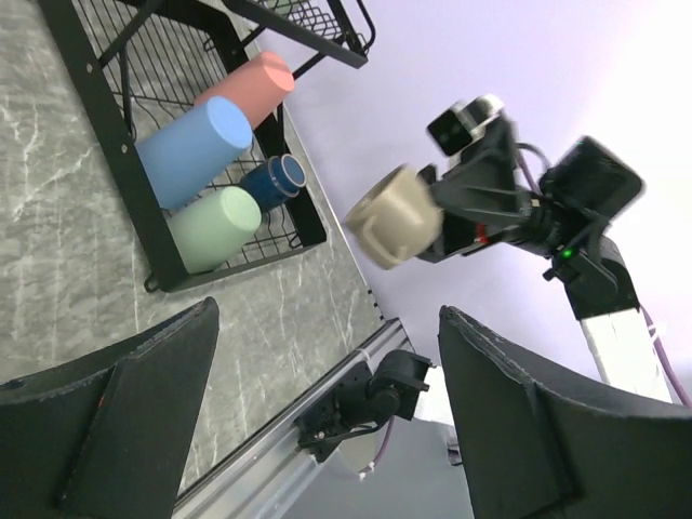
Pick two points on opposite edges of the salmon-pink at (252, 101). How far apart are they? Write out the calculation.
Physical size ≈ 7.2 cm
Edges: (232, 73), (265, 119)
Size in pixels = √((265 - 232)² + (119 - 73)²) = 57 px
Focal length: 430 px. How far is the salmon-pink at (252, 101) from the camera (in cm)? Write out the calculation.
Distance from the camera = focal length × physical size / size in pixels = 430 × 7.2 / 57 = 54.3 cm
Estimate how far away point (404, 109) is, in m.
0.80
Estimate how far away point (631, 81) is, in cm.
64.4
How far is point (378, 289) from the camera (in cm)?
90.4
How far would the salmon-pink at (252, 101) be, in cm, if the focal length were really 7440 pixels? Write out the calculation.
Distance from the camera = focal length × physical size / size in pixels = 7440 × 7.2 / 57 = 939.8 cm
